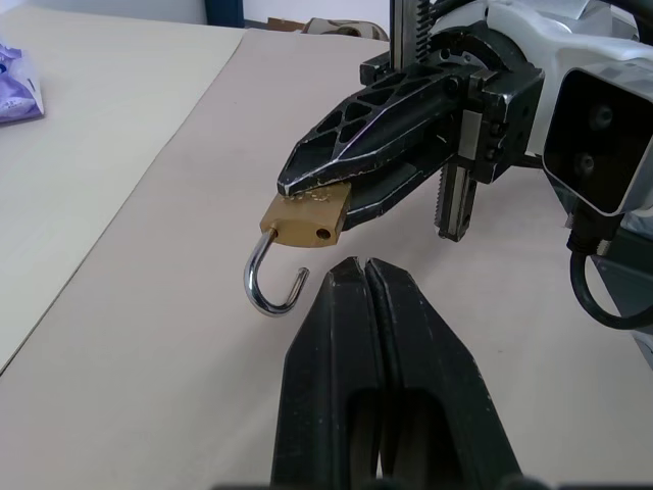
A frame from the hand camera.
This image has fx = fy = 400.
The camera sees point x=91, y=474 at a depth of 18.1 centimetres.
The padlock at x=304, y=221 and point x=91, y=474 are 16.4 centimetres apart.
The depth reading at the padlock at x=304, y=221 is 11.9 centimetres.
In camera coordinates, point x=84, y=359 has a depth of 22.3 centimetres.
